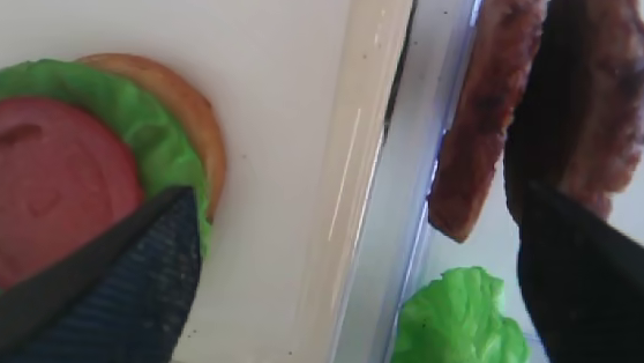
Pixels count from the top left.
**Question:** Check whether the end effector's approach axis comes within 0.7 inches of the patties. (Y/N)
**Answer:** N

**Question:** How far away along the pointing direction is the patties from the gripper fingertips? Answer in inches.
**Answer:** 1.1 inches

